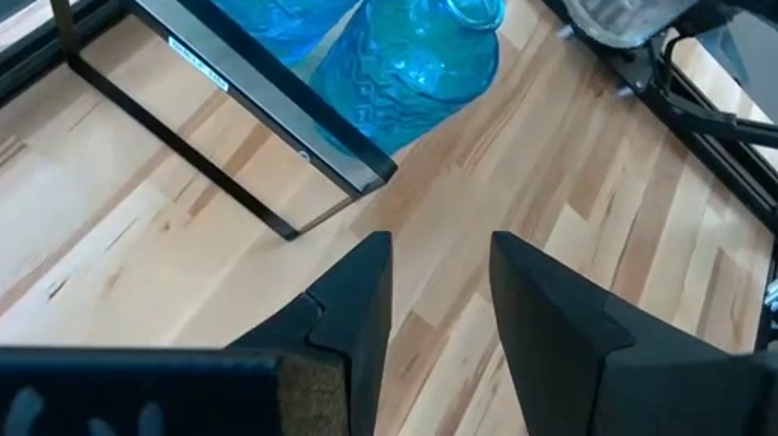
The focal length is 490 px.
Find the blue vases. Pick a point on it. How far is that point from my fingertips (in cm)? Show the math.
Where the fingertips would meet: pixel (448, 254), depth ≈ 11.0 cm
Blue vases: pixel (423, 52), depth ≈ 18.5 cm
Ahead = object depth − fingertip depth = 18.5 − 11.0 = 7.5 cm
Right of the fingertips ≈ -0.2 cm
Down from the fingertips ≈ -6.3 cm
Total distance = √(ahead² + right² + down²) = √(7.5² + (-0.2)² + (-6.3)²) = 9.8 cm
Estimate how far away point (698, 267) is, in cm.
58.1
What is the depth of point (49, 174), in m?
0.321
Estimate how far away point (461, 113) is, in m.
0.487
